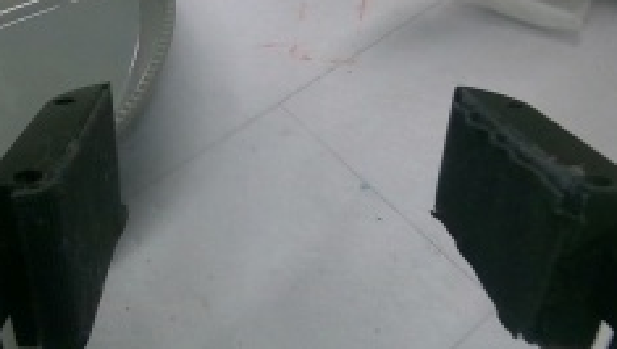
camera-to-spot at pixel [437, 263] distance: 16 centimeters.
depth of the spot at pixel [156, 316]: 15 centimeters.
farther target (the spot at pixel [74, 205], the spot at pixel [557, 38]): The spot at pixel [557, 38].
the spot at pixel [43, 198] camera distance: 7 centimeters.
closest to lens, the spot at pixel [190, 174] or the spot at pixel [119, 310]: The spot at pixel [119, 310].
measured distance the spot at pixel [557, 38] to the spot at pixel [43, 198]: 20 centimeters.
